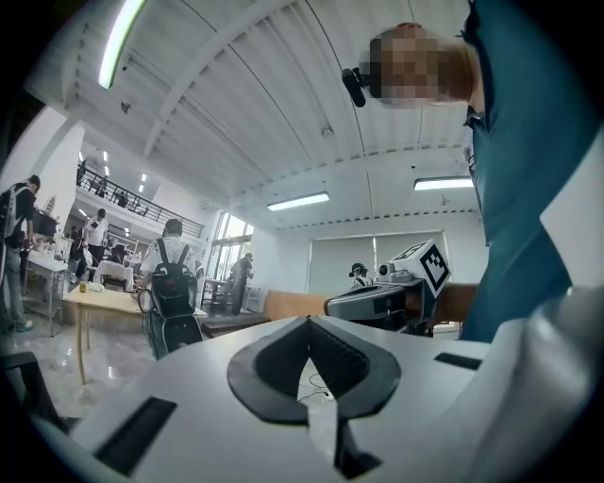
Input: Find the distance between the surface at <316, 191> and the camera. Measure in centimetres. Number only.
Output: 247.6
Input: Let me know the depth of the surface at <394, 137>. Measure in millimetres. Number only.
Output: 1278
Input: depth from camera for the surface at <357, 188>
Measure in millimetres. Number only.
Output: 2276
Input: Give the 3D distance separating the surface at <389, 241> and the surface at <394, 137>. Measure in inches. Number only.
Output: 95.4
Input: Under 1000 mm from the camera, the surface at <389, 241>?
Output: No
